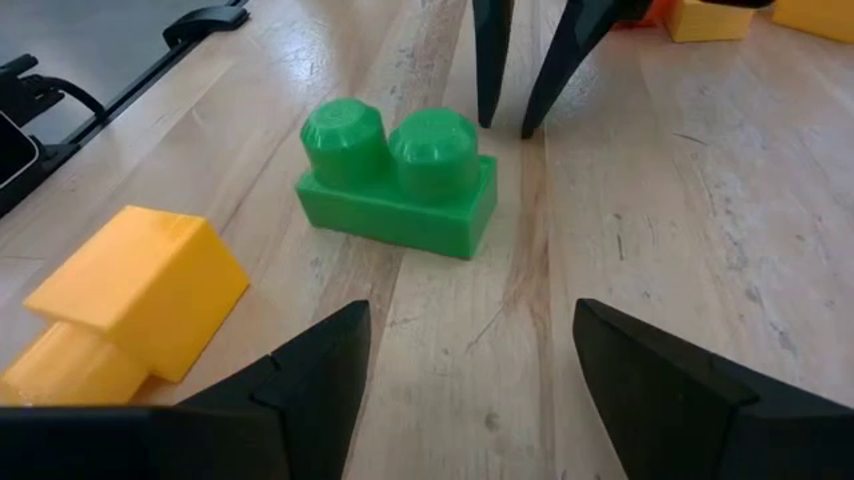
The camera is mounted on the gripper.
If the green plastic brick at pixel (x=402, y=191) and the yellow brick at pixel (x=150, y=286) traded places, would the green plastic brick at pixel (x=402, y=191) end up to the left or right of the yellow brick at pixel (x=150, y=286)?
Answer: left
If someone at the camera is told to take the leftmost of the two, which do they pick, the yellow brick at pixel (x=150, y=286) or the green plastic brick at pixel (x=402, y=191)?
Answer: the yellow brick
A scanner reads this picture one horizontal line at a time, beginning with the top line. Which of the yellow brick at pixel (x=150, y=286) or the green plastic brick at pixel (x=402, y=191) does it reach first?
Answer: the green plastic brick
